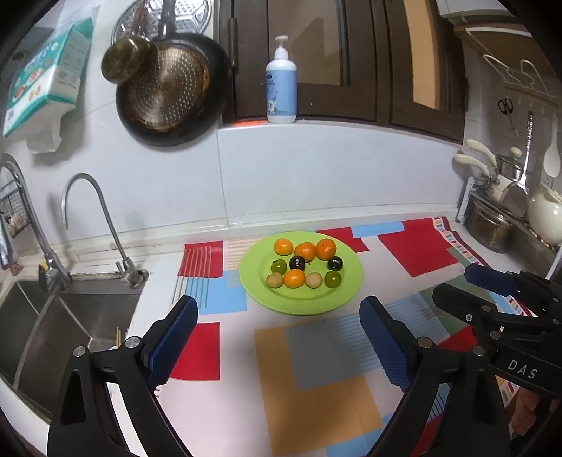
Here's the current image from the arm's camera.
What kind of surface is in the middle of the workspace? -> It is a countertop covered in a colourful patchwork pattern of red, blue, orange, grey and white blocks.
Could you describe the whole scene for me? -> A kitchen counter with a colourful patchwork surface holds a green plate of orange, green, brownish and dark round fruit. A metal sink with curved taps is on the left, pans hang on the white wall, and a pump bottle stands in front of dark wooden cabinets. More pots and utensils are on the right, and black robotic parts reach in from the bottom and right edges.
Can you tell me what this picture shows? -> It shows a kitchen counter with a green plate of round fruit on it, a sink on the left, and black robotic gripper parts in the foreground.
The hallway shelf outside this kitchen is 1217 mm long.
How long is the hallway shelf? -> The hallway shelf is 1217 mm long.
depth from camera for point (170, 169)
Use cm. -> ~36.9 cm
